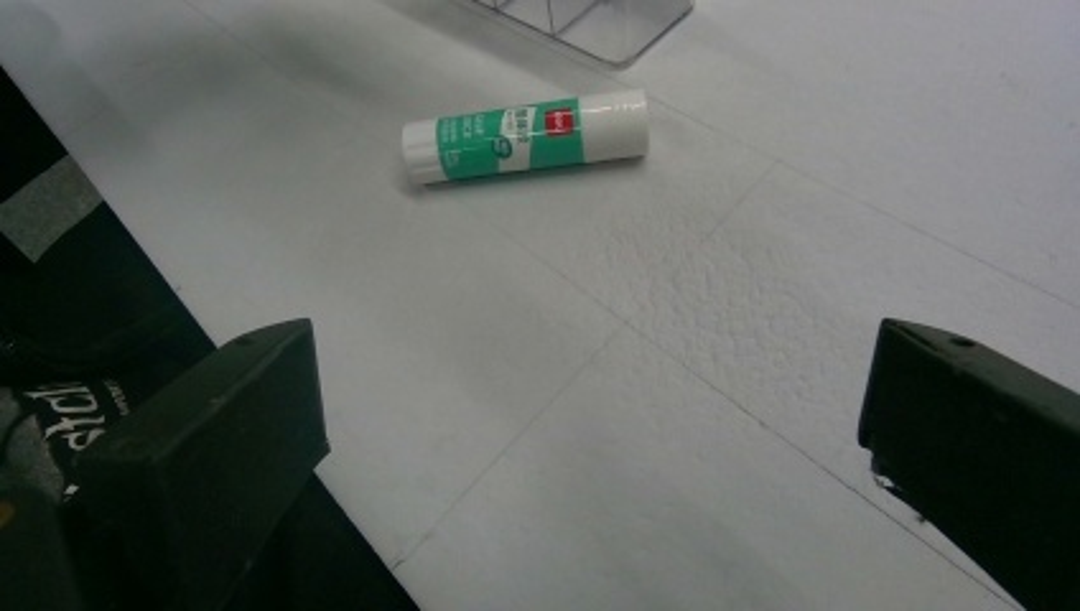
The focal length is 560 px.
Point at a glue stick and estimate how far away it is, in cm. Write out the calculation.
Location: (520, 133)
Edges: (404, 153), (647, 122)
Size in the image = √((647 − 404)² + (153 − 122)²) = 245 px
Physical size ≈ 9.5 cm
Distance = focal length × physical size / size in the image = 560 × 9.5 / 245 = 21.7 cm
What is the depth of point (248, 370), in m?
0.073
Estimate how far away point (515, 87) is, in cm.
25.9
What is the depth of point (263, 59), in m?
0.301
